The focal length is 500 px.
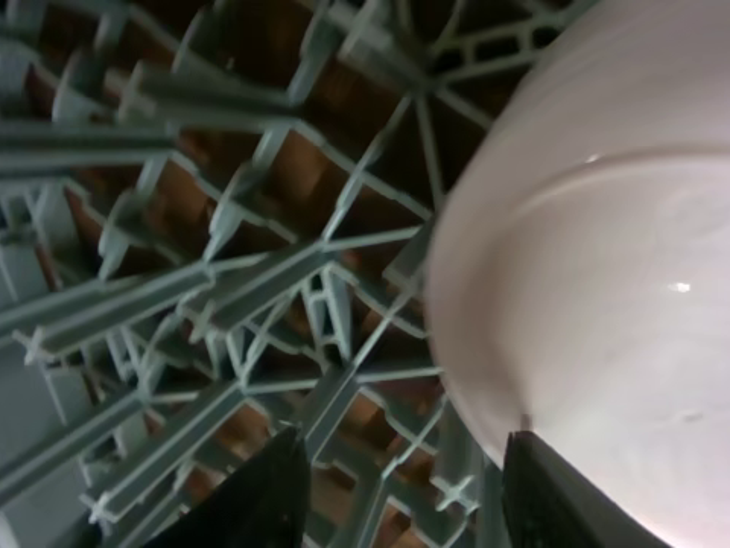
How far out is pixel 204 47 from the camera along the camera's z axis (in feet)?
0.60

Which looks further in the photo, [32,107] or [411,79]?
[32,107]

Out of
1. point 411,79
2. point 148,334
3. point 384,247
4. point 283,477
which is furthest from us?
point 148,334

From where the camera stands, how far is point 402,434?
198 millimetres

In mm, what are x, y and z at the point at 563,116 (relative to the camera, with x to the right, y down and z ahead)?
(27, -21, 65)

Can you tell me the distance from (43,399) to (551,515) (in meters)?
0.25

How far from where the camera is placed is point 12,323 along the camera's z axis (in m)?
0.19

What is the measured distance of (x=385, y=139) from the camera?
17.6 cm

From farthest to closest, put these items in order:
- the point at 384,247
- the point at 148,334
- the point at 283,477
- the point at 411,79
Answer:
the point at 148,334 > the point at 384,247 > the point at 411,79 > the point at 283,477

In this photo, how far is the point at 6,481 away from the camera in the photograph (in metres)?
0.18

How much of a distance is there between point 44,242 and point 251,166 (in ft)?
0.35

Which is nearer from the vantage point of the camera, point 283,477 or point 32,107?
point 283,477

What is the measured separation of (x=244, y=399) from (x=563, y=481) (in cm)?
17.1

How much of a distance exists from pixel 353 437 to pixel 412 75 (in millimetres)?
157

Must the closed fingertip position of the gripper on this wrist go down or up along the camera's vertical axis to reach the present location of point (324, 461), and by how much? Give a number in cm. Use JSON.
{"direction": "down", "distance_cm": 4.9}

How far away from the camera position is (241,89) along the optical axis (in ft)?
0.60

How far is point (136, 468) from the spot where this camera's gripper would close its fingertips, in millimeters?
108

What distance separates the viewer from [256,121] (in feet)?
0.59

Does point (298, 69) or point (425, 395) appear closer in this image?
point (298, 69)

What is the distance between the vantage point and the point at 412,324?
0.607ft

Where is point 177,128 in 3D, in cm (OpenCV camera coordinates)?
(-7.4, -5.8, 20.2)

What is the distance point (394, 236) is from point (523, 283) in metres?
0.11

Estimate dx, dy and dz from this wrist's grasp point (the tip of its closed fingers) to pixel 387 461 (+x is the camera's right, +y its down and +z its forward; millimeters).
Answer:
(2, 47, 120)

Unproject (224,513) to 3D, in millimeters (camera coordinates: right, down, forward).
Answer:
(-17, 30, 63)

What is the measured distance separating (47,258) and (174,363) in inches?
2.93

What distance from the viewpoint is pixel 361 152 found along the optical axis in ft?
0.60

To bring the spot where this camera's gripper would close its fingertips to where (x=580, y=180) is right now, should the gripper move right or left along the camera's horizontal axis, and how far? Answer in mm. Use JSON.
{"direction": "right", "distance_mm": 22}
